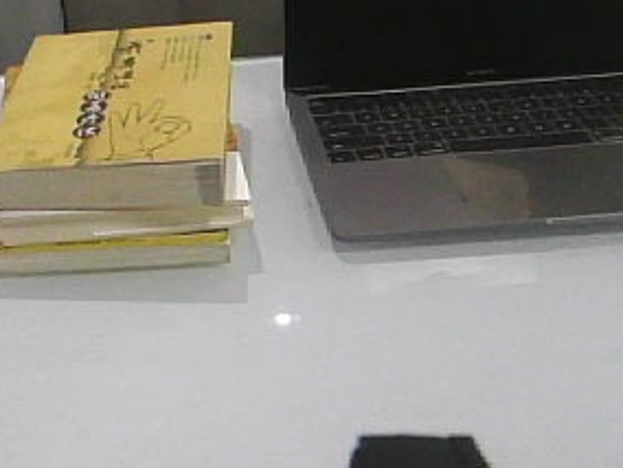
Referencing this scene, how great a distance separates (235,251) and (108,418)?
16.1 cm

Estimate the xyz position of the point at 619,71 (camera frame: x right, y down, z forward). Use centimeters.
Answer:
(22.6, -12.1, 84.9)

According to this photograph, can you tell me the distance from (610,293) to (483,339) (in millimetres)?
84

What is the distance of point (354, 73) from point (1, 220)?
318 mm

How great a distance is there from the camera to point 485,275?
2.049ft

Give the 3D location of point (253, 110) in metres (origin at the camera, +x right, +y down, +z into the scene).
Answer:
(-0.043, -0.092, 0.808)

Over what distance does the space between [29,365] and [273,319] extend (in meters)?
0.13

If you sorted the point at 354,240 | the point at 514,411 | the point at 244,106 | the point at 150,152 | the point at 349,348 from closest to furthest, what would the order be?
the point at 514,411 → the point at 349,348 → the point at 150,152 → the point at 354,240 → the point at 244,106

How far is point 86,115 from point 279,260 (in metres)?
0.15

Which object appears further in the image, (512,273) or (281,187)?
(281,187)

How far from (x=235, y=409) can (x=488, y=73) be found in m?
0.41

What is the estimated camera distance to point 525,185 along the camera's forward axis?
2.281 feet

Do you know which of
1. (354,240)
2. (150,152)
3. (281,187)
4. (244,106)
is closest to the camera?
(150,152)

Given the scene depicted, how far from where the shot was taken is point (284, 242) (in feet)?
2.14

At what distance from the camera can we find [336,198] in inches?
26.81

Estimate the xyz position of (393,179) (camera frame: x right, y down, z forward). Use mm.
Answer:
(52, -35, 703)

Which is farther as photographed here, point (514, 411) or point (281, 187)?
point (281, 187)

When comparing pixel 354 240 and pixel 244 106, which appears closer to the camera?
pixel 354 240

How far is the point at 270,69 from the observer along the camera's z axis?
874 millimetres

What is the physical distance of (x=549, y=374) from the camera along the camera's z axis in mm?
552

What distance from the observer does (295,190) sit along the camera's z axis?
70.9 centimetres

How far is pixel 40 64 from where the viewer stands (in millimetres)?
729

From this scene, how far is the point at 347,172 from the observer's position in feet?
2.33
